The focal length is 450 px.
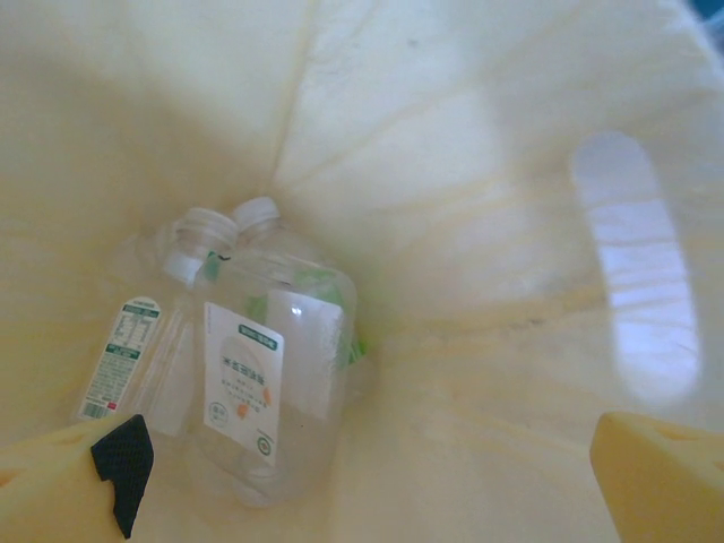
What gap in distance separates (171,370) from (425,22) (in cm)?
24.3

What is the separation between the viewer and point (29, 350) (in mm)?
280

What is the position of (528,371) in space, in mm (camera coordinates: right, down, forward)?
(70, 42, 186)

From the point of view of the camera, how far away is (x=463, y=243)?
21.8 cm

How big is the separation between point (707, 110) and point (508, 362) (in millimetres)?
117

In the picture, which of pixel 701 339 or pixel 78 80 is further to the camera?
pixel 78 80

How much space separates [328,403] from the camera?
0.282m

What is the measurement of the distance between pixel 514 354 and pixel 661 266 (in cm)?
7.4

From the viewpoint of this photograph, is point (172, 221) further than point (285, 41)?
Yes

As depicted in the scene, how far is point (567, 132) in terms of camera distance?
0.493ft

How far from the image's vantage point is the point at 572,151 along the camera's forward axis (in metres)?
0.153

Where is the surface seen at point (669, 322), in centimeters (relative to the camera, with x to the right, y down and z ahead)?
(9.2, 1.6, 13.2)

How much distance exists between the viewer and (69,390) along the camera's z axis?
0.296 meters

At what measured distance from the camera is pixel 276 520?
28.2cm

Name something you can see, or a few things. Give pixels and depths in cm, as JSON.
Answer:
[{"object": "oval handle cut-out", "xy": [634, 272], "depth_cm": 14.4}]

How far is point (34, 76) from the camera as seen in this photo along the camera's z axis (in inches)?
6.83

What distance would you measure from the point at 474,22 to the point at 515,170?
0.191ft
